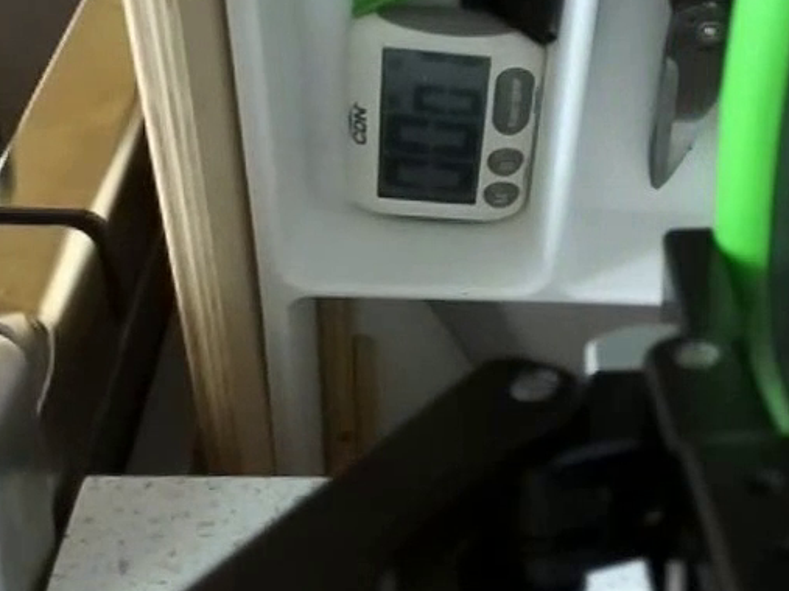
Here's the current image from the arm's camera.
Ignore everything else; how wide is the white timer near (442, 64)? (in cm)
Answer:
6.0 centimeters
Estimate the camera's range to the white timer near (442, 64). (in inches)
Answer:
13.9 inches
